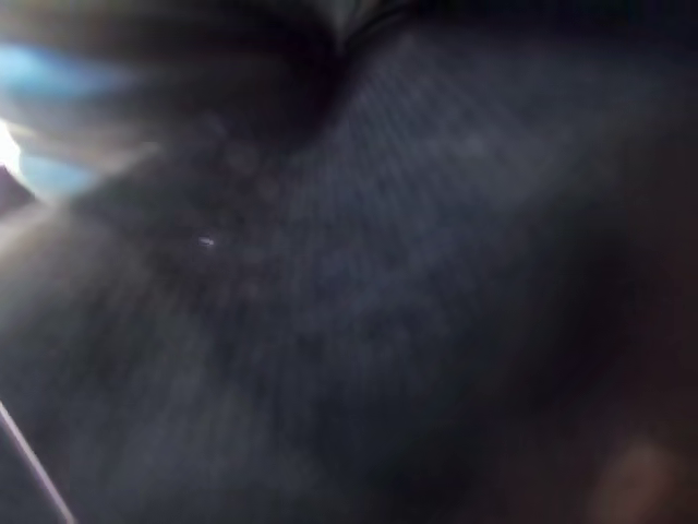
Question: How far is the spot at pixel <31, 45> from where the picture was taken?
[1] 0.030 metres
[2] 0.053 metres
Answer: [2] 0.053 metres

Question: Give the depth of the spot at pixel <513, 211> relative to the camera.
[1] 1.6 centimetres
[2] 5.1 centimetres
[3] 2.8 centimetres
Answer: [2] 5.1 centimetres

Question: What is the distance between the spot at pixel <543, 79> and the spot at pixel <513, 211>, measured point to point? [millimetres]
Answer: 27 millimetres

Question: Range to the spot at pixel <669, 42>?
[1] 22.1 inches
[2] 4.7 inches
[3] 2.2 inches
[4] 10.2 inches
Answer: [3] 2.2 inches

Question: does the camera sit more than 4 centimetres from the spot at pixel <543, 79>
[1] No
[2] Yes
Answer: [2] Yes

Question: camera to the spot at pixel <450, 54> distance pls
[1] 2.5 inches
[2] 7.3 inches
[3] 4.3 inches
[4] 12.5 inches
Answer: [1] 2.5 inches

